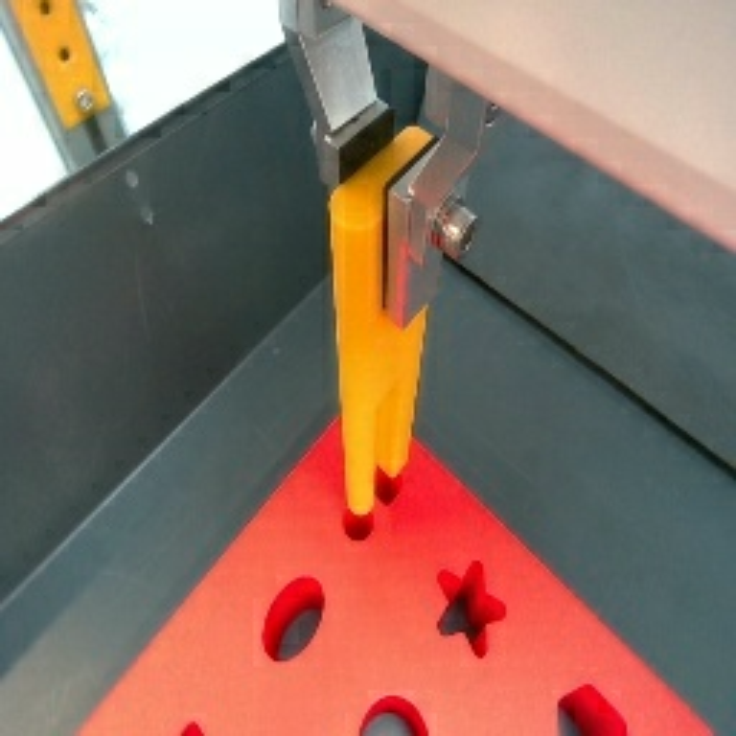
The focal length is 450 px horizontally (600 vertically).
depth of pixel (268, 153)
0.34 m
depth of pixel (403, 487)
0.27 m
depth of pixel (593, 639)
0.23 m
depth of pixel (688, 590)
0.29 m
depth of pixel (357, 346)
0.15 m
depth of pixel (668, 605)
0.29 m
